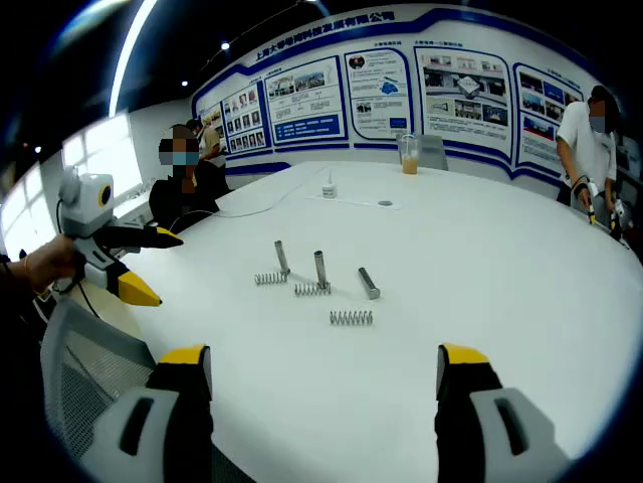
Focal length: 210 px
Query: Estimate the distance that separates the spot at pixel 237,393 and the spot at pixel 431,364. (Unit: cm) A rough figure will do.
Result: 21cm
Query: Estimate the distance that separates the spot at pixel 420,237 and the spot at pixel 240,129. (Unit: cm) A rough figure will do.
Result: 357cm
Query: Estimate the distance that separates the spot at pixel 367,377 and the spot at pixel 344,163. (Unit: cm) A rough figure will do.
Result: 111cm
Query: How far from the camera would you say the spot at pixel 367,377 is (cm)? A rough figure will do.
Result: 18cm
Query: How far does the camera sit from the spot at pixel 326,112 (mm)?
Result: 2115mm
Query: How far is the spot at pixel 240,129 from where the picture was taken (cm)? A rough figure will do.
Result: 291cm
